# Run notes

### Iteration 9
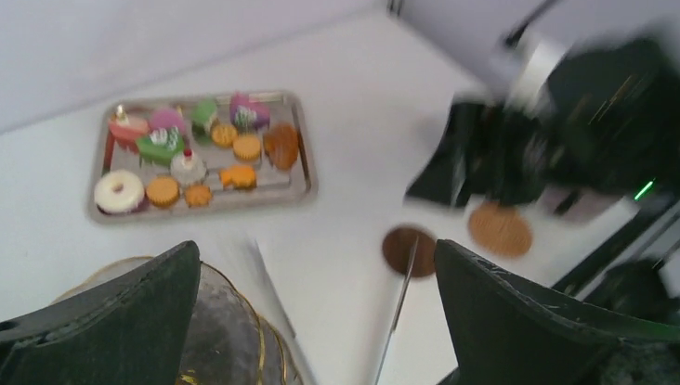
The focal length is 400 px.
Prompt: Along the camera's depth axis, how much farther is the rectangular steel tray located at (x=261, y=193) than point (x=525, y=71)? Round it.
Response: 29 centimeters, approximately.

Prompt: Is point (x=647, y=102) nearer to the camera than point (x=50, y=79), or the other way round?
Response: Point (x=647, y=102) is the nearer one.

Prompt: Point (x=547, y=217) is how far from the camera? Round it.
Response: Roughly 67 centimeters.


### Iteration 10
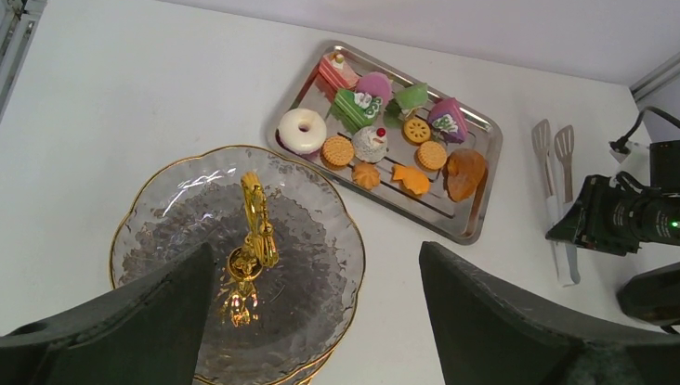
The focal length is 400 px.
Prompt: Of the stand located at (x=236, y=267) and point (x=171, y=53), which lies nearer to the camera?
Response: The nearer one is the stand located at (x=236, y=267).

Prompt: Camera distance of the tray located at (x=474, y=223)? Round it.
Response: The camera is 61 centimeters from the tray located at (x=474, y=223).

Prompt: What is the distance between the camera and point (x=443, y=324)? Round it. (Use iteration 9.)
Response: Depth: 55 centimeters.


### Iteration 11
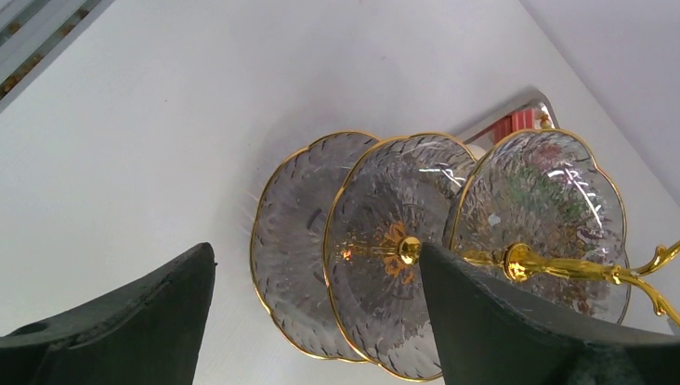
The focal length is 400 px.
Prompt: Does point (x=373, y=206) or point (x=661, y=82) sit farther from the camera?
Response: Probably point (x=661, y=82).

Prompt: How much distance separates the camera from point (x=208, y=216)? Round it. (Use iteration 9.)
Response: 60 centimeters.

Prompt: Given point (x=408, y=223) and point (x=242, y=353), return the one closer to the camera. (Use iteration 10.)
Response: point (x=242, y=353)


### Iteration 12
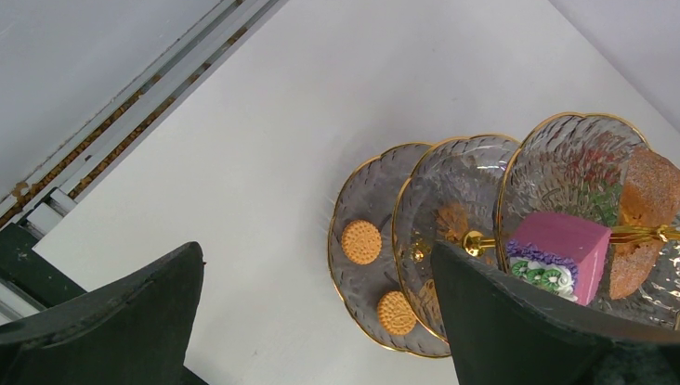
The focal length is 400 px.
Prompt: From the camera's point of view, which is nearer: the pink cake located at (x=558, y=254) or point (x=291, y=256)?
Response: Pretty sure it's the pink cake located at (x=558, y=254).

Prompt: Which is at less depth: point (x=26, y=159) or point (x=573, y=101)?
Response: Point (x=26, y=159), it seems.

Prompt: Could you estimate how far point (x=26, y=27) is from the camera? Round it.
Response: Looks like 29 centimeters.

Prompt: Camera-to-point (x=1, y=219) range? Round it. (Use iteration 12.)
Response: It's roughly 38 centimeters from the lens.


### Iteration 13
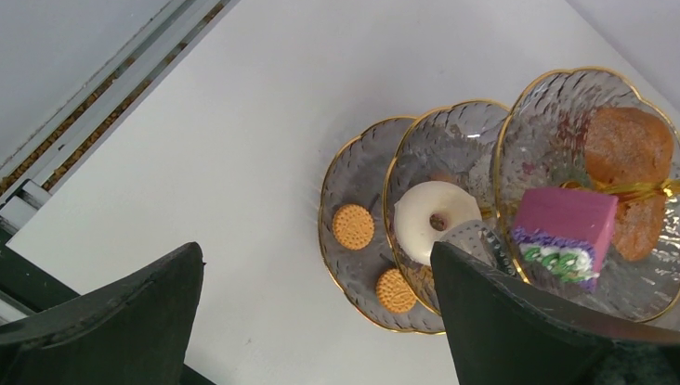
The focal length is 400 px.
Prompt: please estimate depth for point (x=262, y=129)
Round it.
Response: I'd estimate 43 centimeters.

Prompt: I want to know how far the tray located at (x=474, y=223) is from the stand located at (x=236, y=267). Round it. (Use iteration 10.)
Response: approx 44 centimeters

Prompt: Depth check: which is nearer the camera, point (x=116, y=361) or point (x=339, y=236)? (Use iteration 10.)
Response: Point (x=116, y=361) sits closer.

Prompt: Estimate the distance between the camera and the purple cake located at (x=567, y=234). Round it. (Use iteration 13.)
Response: Approximately 22 centimeters.

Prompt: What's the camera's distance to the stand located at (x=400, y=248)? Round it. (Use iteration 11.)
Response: About 28 centimeters from the camera.

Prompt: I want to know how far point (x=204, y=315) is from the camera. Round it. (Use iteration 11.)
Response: Depth: 13 centimeters.

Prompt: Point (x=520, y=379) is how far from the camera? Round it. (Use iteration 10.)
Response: It's 8 centimeters away.

